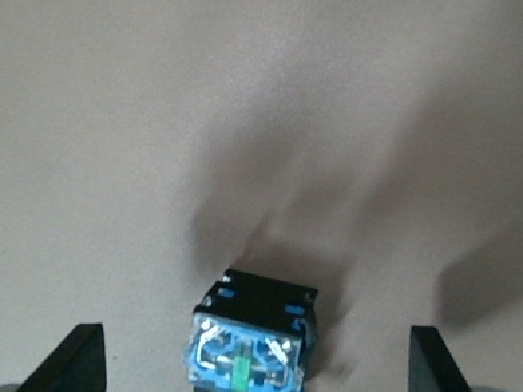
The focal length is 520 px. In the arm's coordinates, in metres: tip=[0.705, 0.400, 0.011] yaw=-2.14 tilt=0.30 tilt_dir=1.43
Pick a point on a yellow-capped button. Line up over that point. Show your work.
Yellow-capped button: at (253, 355)
Where the gripper would land: (263, 337)
Offset right in the image: about 0.005 m
Offset up in the image: about 0.009 m, after correcting for the viewing angle (in raw pixels, the point is below the landing spot)
Image right, in the arm's axes = (cos(yaw), sin(yaw)) = (cos(-2.14), sin(-2.14)) = (-0.539, -0.842)
Image up, in the arm's axes = (-sin(yaw), cos(yaw)) = (0.842, -0.539)
Move = offset right * image right + offset up * image up = 0.005 * (-0.539, -0.842) + 0.009 * (0.842, -0.539) = (0.005, -0.009) m
New position = tip + move = (0.705, 0.400) + (0.005, -0.009) = (0.710, 0.391) m
Length of the move = sqrt(0.005^2 + (-0.009)^2) = 0.010 m
Lined up to begin with (within 0.02 m)? 0.010 < 0.02, so yes
